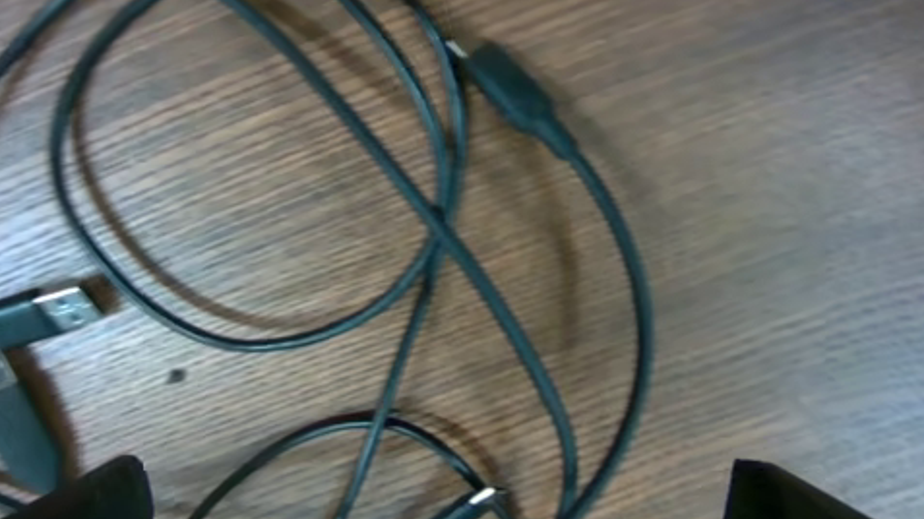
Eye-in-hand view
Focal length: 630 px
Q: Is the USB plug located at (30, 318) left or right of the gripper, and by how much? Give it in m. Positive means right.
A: -0.112
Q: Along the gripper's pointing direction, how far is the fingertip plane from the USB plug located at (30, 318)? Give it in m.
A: 0.073
